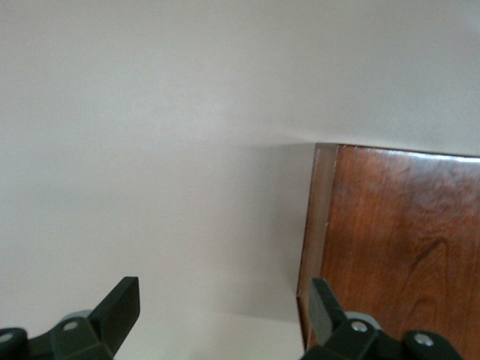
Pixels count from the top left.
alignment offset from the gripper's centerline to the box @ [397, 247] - 0.227 m right and 0.049 m down
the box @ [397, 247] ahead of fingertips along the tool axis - 0.236 m
